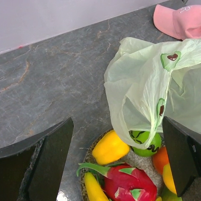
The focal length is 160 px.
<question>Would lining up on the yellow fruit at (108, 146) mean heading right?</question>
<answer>No.</answer>
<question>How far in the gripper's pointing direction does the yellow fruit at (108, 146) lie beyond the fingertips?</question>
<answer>Approx. 8.1 centimeters.</answer>
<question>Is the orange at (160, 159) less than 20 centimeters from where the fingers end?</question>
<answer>No.</answer>
